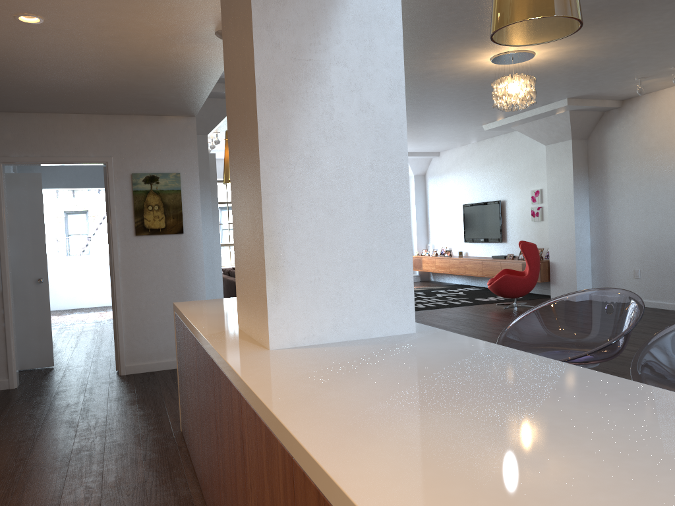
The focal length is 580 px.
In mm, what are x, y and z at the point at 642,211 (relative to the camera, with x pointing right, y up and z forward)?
(4337, 595, 8316)

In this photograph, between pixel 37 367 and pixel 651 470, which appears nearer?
pixel 651 470

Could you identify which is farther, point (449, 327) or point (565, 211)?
point (565, 211)

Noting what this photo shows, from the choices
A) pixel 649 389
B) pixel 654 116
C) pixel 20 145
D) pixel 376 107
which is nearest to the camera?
pixel 649 389

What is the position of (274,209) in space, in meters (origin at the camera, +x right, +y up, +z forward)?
(-0.23, 0.16, 2.13)

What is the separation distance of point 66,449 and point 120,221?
252 cm

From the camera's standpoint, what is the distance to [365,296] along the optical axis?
2262 mm

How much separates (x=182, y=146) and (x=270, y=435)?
15.9 ft

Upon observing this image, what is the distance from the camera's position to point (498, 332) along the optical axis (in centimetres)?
693

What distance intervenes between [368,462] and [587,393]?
653 millimetres

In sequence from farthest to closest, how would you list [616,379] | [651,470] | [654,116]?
[654,116], [616,379], [651,470]

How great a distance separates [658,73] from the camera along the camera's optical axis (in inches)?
276

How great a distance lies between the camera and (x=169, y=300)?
5791 mm

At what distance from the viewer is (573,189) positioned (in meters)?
9.13

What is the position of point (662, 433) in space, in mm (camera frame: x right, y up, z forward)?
(628, -348, 1129)

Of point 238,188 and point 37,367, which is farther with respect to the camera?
point 37,367

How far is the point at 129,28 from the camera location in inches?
132

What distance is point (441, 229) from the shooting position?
44.4ft

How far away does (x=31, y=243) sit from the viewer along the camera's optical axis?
239 inches

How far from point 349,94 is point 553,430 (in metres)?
1.48

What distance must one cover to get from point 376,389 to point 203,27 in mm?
2636

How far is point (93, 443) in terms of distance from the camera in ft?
12.3

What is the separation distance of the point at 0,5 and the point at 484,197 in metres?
10.1
